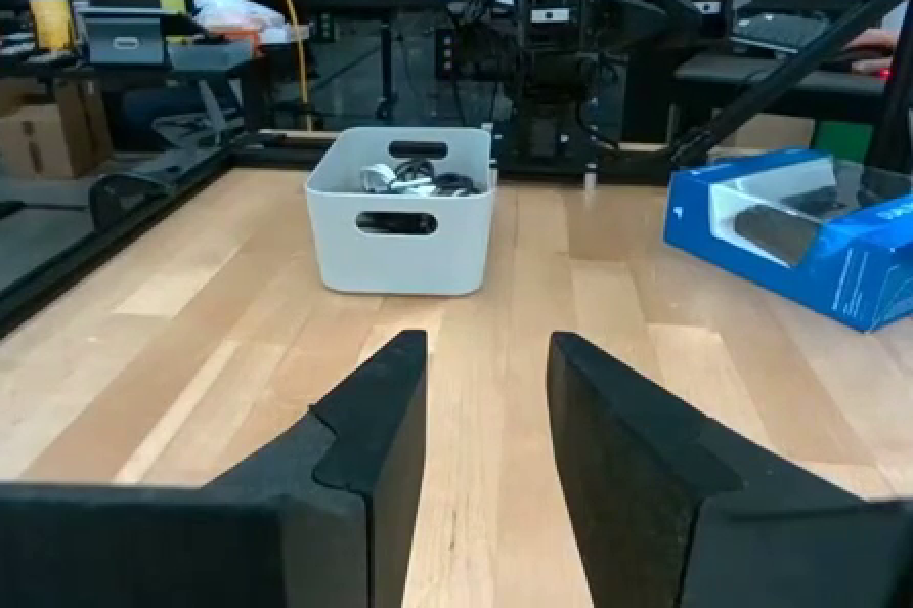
finger-to-box seen at [864, 240] gap (cm)	43.4
